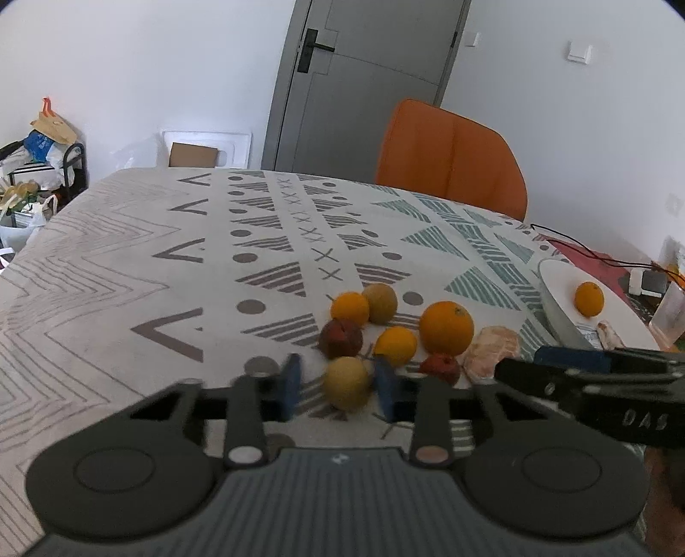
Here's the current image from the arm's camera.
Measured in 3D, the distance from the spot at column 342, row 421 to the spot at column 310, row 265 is 12.7 cm.
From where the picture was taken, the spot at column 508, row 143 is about 109.1 cm away.
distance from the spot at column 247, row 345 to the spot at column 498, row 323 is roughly 20.2 cm
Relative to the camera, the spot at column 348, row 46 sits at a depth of 123.1 cm.
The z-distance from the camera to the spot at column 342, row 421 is 15.2 cm.
